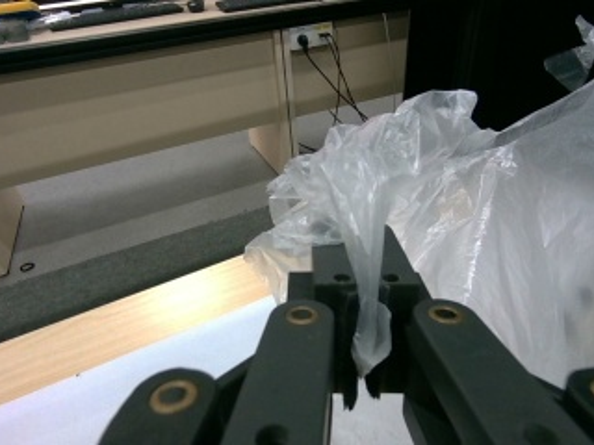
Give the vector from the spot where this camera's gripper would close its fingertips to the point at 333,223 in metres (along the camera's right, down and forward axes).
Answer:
(-0.004, -0.007, 0.003)

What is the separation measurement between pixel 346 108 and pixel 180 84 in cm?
67.6

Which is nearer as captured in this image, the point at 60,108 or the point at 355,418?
the point at 355,418

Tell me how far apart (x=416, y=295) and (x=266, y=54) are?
1.58 metres

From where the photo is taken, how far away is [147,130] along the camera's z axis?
1.49m

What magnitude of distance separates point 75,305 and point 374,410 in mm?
1393

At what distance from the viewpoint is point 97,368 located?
14.11 inches

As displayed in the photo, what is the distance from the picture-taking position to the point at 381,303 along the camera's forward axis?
0.08m

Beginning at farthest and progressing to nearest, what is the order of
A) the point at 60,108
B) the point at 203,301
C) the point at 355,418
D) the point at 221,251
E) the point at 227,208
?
1. the point at 227,208
2. the point at 221,251
3. the point at 60,108
4. the point at 203,301
5. the point at 355,418

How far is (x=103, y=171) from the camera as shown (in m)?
2.24

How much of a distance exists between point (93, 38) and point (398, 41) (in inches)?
47.32

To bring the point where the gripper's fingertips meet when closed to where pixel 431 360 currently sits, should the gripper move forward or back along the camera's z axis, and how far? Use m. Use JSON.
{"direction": "back", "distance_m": 0.050}

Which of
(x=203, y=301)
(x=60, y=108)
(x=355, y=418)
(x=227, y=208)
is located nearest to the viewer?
(x=355, y=418)

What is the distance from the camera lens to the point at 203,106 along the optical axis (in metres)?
1.53

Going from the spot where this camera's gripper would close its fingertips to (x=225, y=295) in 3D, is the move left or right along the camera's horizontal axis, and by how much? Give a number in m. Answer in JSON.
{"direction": "left", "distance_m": 0.091}

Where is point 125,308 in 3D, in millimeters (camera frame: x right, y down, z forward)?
(-184, 93, 440)

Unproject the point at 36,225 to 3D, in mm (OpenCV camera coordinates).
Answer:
(-1168, 13, 1850)

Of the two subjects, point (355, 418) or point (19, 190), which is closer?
point (355, 418)

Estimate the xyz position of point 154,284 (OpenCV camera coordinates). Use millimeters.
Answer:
(-508, 223, 1467)

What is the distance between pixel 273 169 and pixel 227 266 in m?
1.67

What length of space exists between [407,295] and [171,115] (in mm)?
1549

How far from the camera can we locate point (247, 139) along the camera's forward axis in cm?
243.6

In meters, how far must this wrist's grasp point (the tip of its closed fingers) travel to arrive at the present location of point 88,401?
0.32

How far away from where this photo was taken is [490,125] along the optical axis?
1390 millimetres

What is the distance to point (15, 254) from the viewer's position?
1.68 metres

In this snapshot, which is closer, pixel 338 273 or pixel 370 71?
pixel 338 273

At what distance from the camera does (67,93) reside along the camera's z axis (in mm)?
1319
